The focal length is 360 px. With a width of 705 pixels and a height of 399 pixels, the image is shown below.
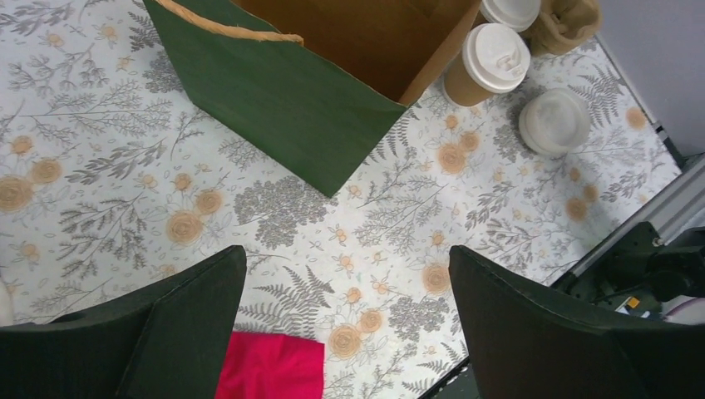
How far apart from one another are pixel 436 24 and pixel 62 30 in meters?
0.445

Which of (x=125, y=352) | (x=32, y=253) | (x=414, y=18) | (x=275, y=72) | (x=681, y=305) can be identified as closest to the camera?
(x=125, y=352)

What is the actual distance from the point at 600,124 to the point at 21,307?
0.826 m

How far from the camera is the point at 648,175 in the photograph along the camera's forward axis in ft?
1.954

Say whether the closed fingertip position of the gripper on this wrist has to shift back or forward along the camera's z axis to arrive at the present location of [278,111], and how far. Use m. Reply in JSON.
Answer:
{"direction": "forward", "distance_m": 0.162}

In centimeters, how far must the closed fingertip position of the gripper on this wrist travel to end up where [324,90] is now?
12.7

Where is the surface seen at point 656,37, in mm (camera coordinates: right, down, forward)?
(517, -284, 606)

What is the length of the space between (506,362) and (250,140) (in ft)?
1.326

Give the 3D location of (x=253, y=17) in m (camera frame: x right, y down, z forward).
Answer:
(-0.056, -0.104, 0.199)

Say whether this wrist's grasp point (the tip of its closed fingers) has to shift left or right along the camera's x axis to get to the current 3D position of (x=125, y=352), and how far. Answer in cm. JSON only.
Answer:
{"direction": "left", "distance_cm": 4.3}

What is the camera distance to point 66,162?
403mm

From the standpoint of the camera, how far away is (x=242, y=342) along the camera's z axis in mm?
404

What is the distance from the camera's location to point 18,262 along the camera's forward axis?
1.239ft

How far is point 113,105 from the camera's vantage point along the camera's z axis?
42.4 cm

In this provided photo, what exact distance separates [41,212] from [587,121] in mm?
714

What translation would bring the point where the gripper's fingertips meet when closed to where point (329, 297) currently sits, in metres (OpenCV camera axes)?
(-0.028, 0.098, 0.297)

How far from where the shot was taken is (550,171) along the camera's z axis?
1.809ft

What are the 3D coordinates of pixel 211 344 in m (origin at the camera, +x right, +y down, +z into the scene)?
(-0.045, 0.044, 0.112)

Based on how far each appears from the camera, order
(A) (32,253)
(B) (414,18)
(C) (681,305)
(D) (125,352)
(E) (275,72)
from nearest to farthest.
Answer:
(D) (125,352) < (E) (275,72) < (B) (414,18) < (A) (32,253) < (C) (681,305)

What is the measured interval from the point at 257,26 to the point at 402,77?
0.186m

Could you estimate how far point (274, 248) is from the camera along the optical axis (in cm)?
44.0

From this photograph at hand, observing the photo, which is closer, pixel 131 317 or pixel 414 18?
pixel 131 317

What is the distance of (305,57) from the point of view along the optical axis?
0.210m

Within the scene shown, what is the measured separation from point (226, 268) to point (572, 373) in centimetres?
10.4

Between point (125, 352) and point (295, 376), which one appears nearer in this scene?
point (125, 352)

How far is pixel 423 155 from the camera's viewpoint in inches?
19.93

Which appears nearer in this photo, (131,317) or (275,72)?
(131,317)
